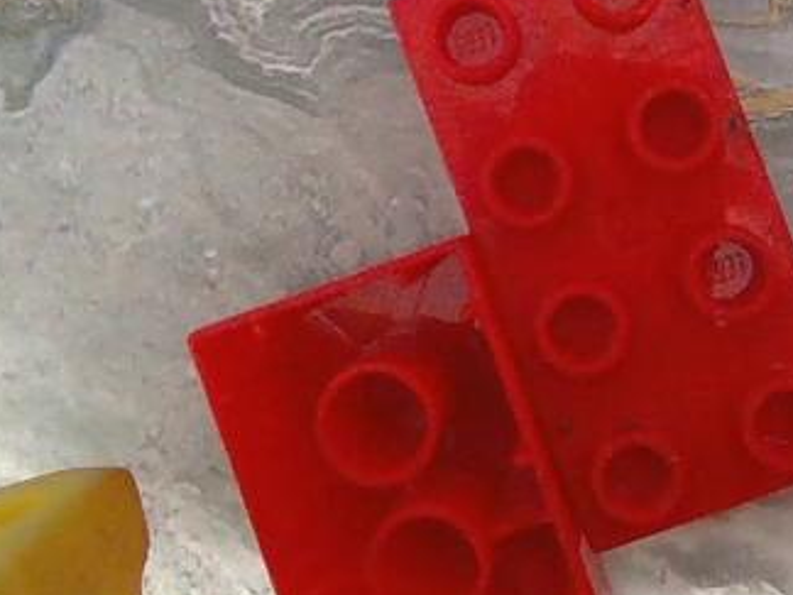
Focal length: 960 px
To carry something from the upside-down red brick at (x=409, y=525) over to the studs-up red brick at (x=630, y=219), which direction in the camera image does the arm travel, left or right? Answer: right
When the upside-down red brick at (x=409, y=525) is pulled away from the studs-up red brick at (x=630, y=219), which side of the upside-down red brick at (x=409, y=525) goes last, right or left? Answer: right
A graduated filter darkens the photo progressively toward its top edge. Which of the studs-up red brick at (x=630, y=219) or the upside-down red brick at (x=409, y=525) gets darkened more? Answer: the studs-up red brick
Which of the studs-up red brick at (x=630, y=219) or the upside-down red brick at (x=409, y=525) would a wiper moving downward from the image's top border reach sooner? Answer: the studs-up red brick
